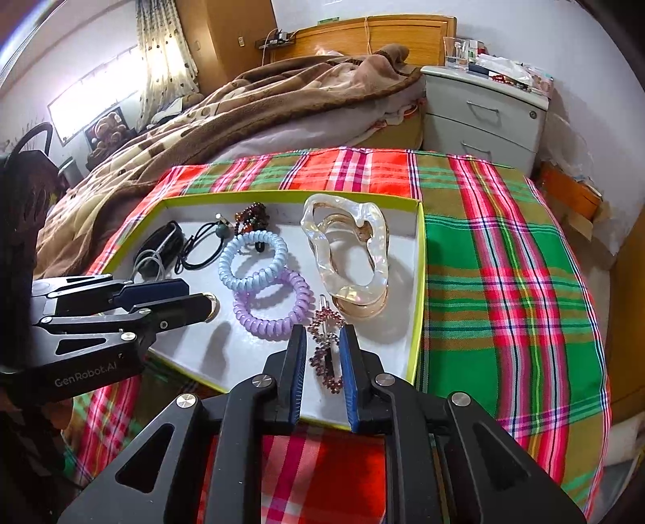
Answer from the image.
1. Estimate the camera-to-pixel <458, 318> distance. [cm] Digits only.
13.6
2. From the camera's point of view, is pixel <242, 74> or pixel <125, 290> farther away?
pixel <242, 74>
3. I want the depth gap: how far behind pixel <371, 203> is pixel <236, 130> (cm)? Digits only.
32.0
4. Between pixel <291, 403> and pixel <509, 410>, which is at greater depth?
pixel <509, 410>
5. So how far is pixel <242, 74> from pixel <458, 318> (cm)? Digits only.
147.3
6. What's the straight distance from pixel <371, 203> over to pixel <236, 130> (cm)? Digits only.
47.2
